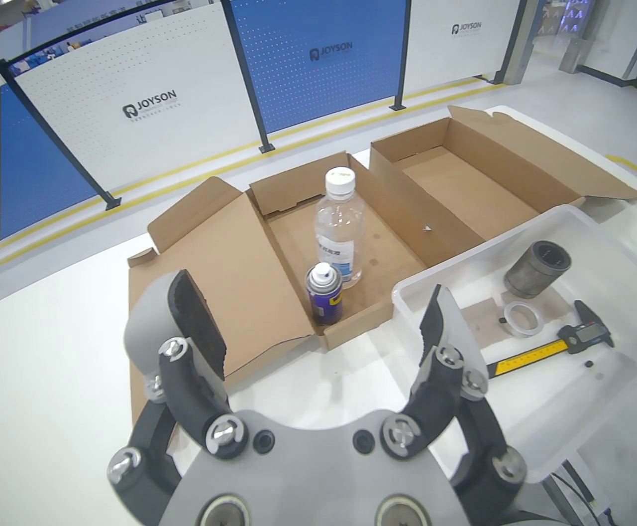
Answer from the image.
Q1. Gust hitting the dark cylindrical bearing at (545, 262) on its centre-facing side: would it move right or left in the photo?
A: right
B: left
A1. A

Q2. If the dark cylindrical bearing must leave the photo by the nearest side, which way does it travel, left or right?
A: left
B: right
A2. B

